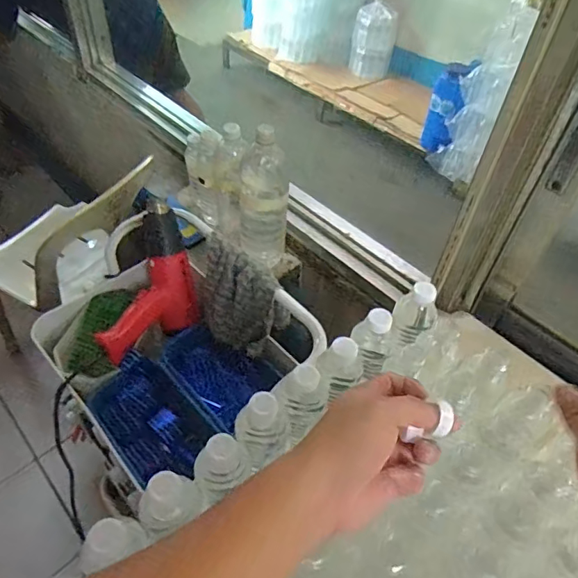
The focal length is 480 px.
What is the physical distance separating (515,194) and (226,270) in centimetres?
43.2

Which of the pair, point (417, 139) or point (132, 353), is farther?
point (417, 139)

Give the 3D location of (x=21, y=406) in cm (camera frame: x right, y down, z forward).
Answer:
(-84.9, 37.1, 152.5)

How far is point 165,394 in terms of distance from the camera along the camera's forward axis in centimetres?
78.4

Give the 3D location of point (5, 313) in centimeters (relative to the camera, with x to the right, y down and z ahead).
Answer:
(-86.3, 7.5, 146.7)

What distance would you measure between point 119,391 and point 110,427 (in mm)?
56

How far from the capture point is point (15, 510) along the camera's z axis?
4.021ft

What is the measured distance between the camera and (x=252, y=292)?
0.77 meters

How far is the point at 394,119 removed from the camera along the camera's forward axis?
2.40 m

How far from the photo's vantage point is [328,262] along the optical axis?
95.5 cm

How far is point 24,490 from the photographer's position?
1.25 meters

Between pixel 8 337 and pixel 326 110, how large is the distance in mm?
1991

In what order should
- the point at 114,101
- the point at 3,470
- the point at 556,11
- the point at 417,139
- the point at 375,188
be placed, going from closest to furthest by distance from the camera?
the point at 556,11 < the point at 3,470 < the point at 114,101 < the point at 417,139 < the point at 375,188

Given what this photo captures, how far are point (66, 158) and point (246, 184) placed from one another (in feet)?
4.43

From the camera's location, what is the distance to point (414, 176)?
2.52 metres

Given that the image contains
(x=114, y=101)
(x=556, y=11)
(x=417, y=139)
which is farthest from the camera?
(x=417, y=139)

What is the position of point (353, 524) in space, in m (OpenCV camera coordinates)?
(0.046, 0.166, 0.338)

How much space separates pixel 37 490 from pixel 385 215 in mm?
2111

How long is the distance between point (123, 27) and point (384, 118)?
141.6cm

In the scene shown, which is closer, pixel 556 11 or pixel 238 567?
pixel 238 567

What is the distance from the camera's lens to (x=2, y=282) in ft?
4.27

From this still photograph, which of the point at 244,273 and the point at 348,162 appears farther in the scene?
the point at 348,162

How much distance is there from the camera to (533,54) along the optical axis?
0.50 meters
